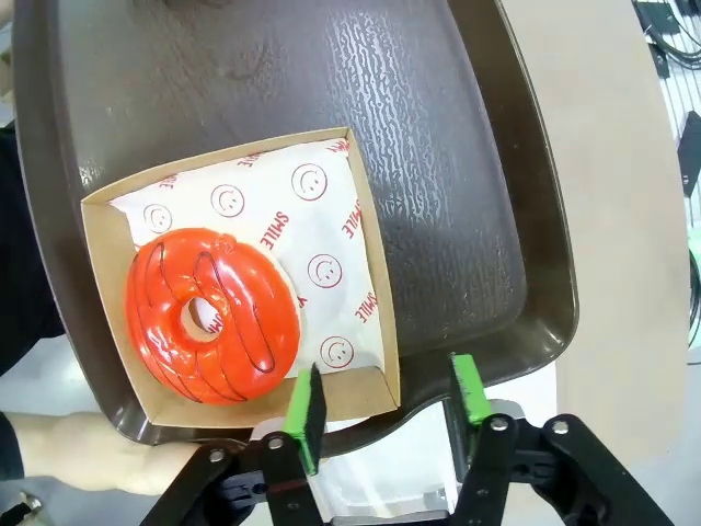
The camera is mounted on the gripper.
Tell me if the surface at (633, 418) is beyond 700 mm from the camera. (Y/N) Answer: N
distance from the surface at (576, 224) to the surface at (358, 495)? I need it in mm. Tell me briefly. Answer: A string stretched from the surface at (576, 224) to the surface at (358, 495) would measure 440 mm.
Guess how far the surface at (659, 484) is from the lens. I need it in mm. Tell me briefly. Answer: Measured from the camera, the surface at (659, 484) is 488 mm away.
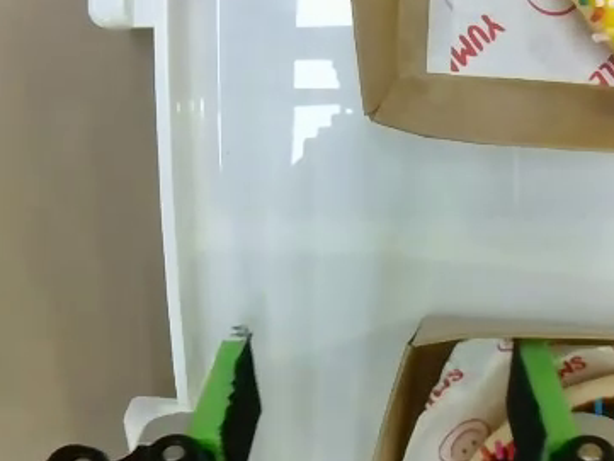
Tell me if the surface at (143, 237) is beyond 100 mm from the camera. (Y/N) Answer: Y
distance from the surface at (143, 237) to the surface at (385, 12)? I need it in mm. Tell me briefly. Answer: A string stretched from the surface at (143, 237) to the surface at (385, 12) would measure 94 mm.
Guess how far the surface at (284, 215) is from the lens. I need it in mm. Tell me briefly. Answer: Measured from the camera, the surface at (284, 215) is 164 mm away.
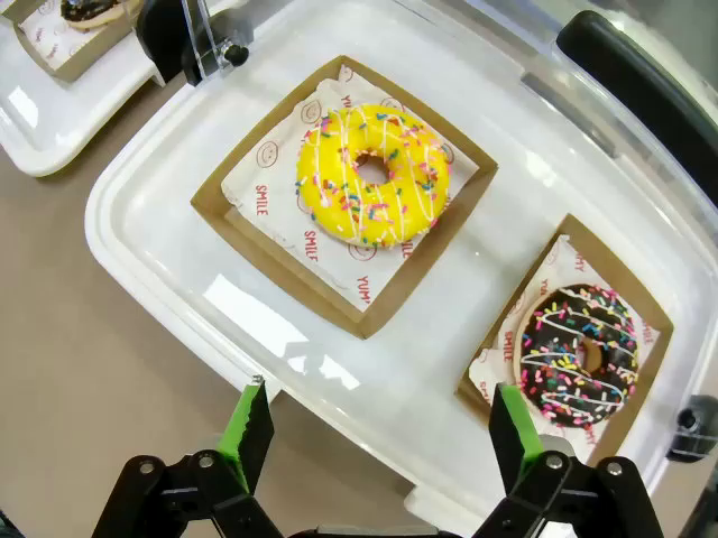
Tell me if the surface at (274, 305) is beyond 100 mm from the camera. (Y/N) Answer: Y
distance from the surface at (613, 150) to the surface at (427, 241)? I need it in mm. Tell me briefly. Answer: A string stretched from the surface at (613, 150) to the surface at (427, 241) would measure 185 mm.
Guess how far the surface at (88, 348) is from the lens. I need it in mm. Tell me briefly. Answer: Measured from the camera, the surface at (88, 348) is 232 mm away.
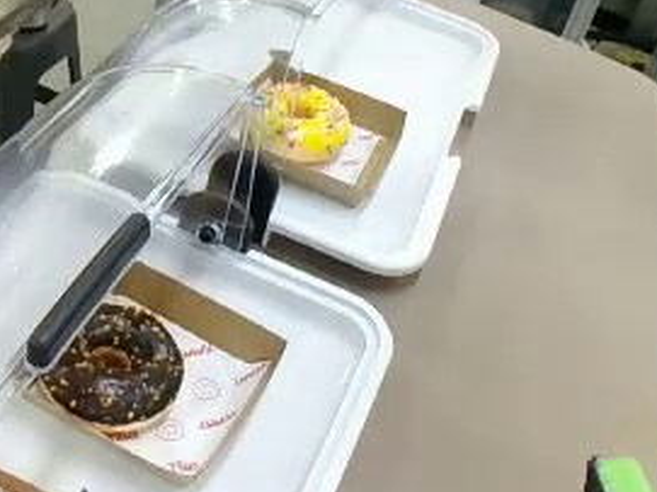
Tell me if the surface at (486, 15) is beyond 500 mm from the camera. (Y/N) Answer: Y
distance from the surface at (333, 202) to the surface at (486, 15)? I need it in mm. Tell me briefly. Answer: A string stretched from the surface at (333, 202) to the surface at (486, 15) would measure 469 mm.
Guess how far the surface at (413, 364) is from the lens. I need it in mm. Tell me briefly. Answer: Measured from the camera, the surface at (413, 364) is 644 mm away.
